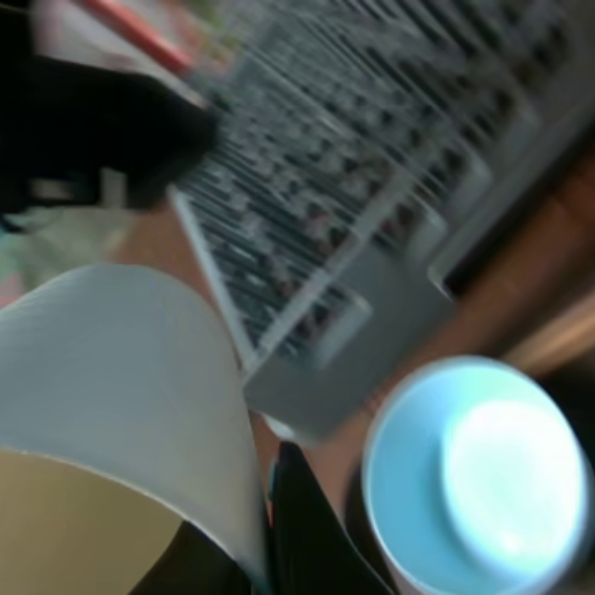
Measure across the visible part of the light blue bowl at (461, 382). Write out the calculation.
True size: about 11.9 cm
Edge pixels: (362, 476), (592, 476)
Size in pixels = 592 - 362 = 230 px
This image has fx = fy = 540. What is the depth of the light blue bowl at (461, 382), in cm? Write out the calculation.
Distance = focal length * true size / size in pixels = 540 * 11.9 / 230 = 27.9 cm
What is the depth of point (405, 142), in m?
0.453
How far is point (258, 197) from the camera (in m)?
0.599
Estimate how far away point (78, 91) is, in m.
0.234
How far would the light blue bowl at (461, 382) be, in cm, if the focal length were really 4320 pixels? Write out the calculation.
Distance = focal length * true size / size in pixels = 4320 * 11.9 / 230 = 223.5 cm
